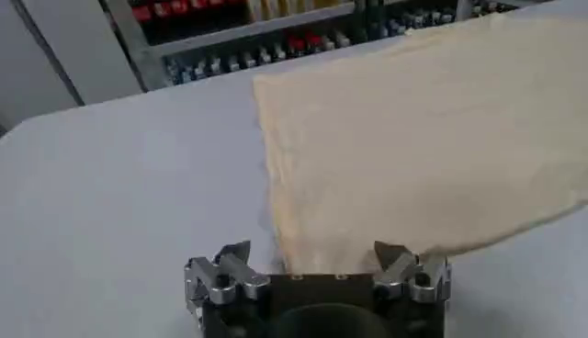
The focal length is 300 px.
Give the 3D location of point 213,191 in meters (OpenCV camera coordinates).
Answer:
(-0.086, 0.020, 0.321)

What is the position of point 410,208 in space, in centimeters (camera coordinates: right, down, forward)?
(9.9, 3.0, 26.0)

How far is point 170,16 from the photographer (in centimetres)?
117.8

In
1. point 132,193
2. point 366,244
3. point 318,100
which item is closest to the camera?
point 366,244

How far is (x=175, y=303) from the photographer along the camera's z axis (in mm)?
224

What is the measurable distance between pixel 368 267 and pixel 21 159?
1.727ft

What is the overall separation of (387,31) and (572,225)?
1.36 m

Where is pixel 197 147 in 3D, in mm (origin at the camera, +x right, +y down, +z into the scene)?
(-127, -34, 399)

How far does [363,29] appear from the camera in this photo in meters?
1.25

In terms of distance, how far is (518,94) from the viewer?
0.38 metres

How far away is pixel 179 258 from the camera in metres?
0.26

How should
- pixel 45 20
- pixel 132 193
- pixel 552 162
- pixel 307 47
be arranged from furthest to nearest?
pixel 45 20 → pixel 307 47 → pixel 132 193 → pixel 552 162

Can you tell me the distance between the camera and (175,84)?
1.30 meters

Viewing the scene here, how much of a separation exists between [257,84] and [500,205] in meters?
0.40

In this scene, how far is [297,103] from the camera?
0.45 metres

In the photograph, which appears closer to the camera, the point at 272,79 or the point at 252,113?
the point at 252,113

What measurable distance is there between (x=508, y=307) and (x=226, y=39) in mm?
1286

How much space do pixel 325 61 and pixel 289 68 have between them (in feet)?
0.22

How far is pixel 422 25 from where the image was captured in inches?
52.63

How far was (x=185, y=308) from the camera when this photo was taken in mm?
220

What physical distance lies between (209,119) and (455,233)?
14.17 inches

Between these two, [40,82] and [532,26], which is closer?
[532,26]

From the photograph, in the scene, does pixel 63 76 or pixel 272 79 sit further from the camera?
pixel 63 76
